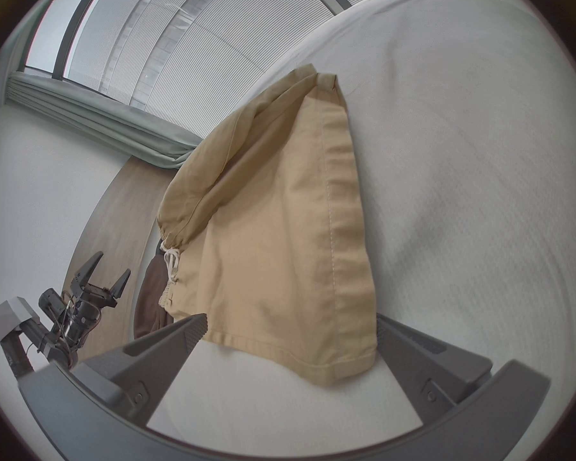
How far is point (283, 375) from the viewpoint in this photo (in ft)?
0.304

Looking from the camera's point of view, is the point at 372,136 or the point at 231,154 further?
the point at 231,154

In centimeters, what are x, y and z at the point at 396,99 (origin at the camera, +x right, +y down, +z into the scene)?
(8.8, -10.6, 9.8)

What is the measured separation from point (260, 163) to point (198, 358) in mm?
277

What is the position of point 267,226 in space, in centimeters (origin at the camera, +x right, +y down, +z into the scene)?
(-2.0, -0.4, 16.1)

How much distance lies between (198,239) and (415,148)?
0.330m

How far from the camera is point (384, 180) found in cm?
9.3

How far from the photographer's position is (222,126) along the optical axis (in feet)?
0.513

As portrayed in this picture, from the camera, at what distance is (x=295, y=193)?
0.108m

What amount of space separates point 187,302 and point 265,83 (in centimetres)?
69.4

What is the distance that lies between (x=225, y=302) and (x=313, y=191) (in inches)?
5.80

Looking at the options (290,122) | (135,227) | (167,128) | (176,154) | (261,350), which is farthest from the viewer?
(176,154)

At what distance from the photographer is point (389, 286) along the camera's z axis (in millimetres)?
74

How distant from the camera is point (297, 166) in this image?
4.48 inches

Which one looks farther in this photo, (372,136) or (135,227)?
(135,227)

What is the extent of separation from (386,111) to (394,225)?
0.096 metres

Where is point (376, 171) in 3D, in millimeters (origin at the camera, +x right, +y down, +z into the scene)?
(58, -39, 98)

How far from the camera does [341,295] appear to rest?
0.247 feet

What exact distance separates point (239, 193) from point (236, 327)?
6.66 inches

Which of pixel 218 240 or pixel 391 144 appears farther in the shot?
pixel 218 240

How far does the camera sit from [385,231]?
0.278 feet

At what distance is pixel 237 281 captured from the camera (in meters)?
0.166

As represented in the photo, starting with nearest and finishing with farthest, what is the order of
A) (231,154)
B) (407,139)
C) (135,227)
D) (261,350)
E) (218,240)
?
(407,139) < (261,350) < (231,154) < (218,240) < (135,227)
